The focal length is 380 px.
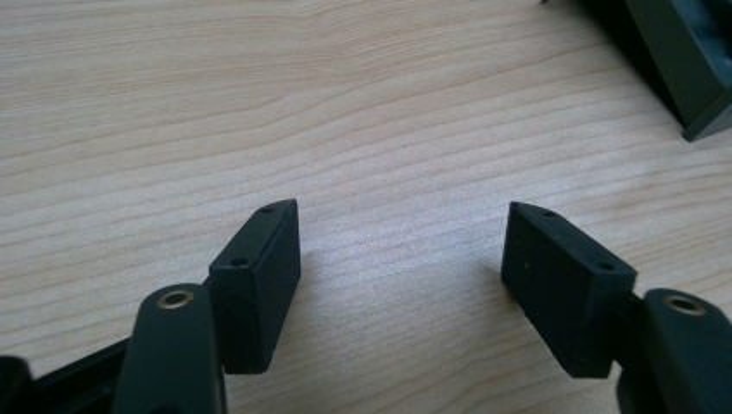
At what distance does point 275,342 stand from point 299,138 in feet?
0.264

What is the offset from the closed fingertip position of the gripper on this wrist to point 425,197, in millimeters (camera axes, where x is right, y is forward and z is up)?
(10, 12, 11)

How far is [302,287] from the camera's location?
0.366 feet

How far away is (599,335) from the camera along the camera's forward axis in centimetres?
6.4

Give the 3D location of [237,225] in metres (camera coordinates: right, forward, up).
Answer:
(-0.042, 0.121, -0.006)

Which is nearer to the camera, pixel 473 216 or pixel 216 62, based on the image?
pixel 473 216

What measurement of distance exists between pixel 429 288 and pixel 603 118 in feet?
0.319

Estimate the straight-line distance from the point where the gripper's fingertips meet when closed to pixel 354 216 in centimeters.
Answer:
1.7

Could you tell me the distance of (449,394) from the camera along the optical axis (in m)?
0.097

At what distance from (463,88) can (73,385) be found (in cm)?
14.6

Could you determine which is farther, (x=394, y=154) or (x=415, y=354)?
(x=394, y=154)

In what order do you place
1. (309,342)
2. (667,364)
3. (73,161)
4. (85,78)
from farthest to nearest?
1. (85,78)
2. (73,161)
3. (309,342)
4. (667,364)

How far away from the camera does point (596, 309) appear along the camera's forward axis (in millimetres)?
62

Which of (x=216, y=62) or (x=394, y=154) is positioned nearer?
(x=394, y=154)

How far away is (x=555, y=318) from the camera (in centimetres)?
7.2

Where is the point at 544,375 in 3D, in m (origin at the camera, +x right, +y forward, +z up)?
(0.048, 0.100, -0.045)

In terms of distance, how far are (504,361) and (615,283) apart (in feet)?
0.166

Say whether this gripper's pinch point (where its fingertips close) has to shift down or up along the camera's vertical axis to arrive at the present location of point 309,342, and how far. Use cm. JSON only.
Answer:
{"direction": "down", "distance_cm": 3.0}

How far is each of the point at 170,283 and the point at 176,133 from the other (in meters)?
0.058

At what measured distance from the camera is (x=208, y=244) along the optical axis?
0.117 meters

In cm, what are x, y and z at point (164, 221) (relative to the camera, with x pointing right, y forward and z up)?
(-6.5, 12.1, -0.5)

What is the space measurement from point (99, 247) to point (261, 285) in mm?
79

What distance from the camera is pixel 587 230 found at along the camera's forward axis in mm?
120

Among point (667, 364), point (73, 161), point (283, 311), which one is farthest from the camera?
point (73, 161)

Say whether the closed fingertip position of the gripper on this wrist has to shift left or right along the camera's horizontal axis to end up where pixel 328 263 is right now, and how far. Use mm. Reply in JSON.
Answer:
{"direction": "left", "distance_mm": 21}

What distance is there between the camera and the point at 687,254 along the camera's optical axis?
0.115 m

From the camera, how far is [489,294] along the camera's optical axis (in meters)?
0.110
